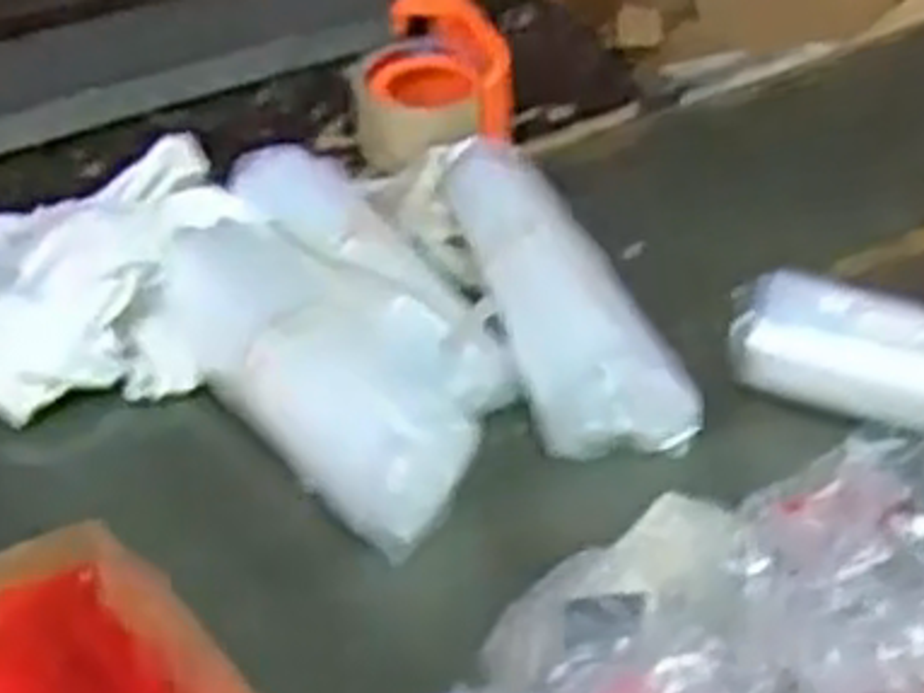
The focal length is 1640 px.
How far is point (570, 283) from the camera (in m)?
0.865
